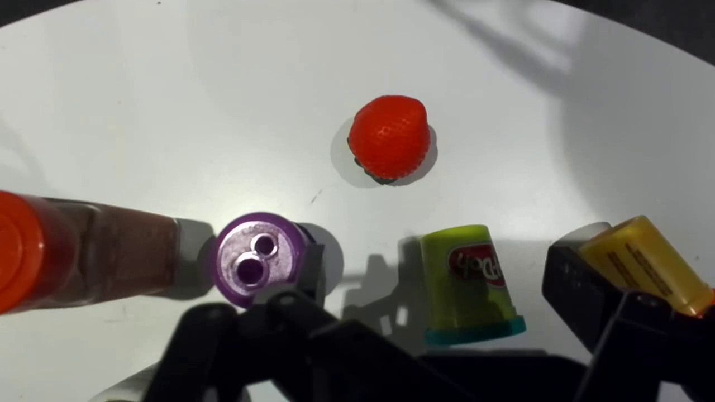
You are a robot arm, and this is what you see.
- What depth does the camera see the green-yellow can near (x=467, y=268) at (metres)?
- 0.206 metres.
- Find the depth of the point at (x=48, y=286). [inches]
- 5.6 inches.
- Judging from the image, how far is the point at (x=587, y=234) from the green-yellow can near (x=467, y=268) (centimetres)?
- It comes to 9.1 centimetres.
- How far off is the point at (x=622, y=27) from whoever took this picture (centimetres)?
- Looks like 25.5 centimetres.
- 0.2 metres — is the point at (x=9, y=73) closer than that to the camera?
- nope
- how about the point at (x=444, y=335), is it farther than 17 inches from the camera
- nope
